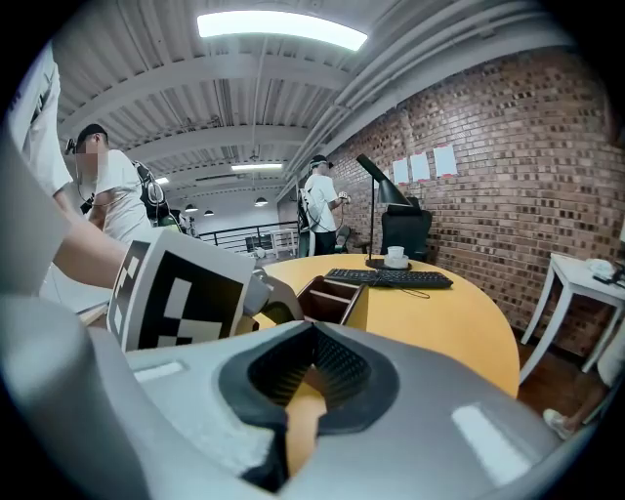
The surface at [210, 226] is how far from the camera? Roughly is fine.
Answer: Around 4.6 m
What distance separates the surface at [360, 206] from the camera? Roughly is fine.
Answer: Around 2.4 m
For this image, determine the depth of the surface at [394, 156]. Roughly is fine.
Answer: Around 1.6 m
